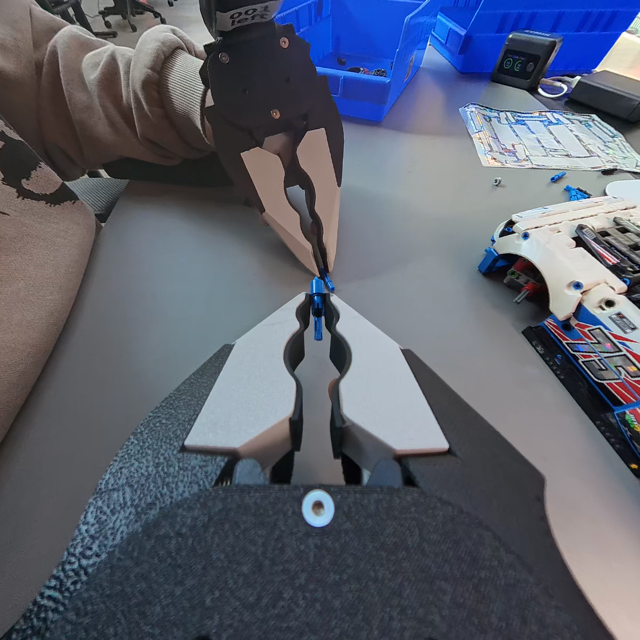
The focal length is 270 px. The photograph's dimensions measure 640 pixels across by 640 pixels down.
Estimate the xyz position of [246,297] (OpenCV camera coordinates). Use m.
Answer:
(-0.059, -0.018, 0.215)

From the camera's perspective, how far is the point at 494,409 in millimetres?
169

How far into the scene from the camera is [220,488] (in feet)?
0.17

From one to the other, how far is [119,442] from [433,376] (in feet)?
0.58

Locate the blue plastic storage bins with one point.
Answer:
(363,69)

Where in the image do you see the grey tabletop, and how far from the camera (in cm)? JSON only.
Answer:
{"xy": [173, 277], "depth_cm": 22.6}

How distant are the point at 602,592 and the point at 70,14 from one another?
186.79 inches

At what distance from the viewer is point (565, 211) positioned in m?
0.20

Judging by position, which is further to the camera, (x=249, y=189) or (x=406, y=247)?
(x=406, y=247)

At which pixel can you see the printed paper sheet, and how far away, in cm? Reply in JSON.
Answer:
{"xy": [547, 138], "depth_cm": 35.9}

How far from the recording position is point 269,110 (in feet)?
0.59

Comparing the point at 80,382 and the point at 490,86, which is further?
the point at 490,86

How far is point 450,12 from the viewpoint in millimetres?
554

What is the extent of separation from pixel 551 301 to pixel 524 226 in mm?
59

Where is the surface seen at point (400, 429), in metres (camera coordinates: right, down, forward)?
(0.020, 0.028, 0.068)

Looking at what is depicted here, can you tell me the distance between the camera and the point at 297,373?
181 millimetres

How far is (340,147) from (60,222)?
228 mm

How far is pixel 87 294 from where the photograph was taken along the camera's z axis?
8.50 inches

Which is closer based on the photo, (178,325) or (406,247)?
(178,325)

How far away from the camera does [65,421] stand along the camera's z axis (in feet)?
0.54
